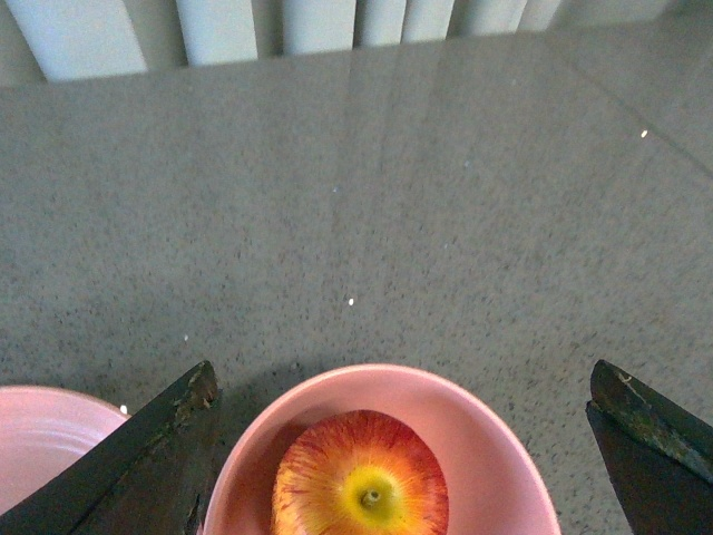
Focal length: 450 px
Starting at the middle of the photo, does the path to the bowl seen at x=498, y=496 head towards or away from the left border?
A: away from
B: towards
A

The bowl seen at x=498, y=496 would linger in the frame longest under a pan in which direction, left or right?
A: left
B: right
B

